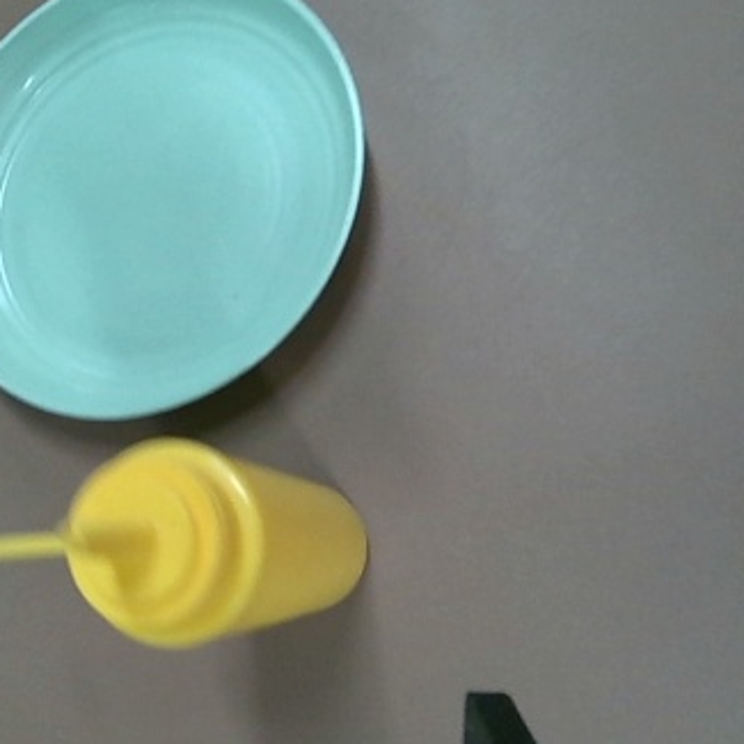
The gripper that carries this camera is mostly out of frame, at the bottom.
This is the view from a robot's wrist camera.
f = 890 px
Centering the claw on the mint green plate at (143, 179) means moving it 4.3 cm to the left and 12.4 cm up.
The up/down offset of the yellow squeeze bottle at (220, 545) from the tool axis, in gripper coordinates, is 2.1 cm up.
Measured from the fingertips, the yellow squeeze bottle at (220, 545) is 4.1 cm away.
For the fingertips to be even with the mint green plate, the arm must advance 23.7 cm.
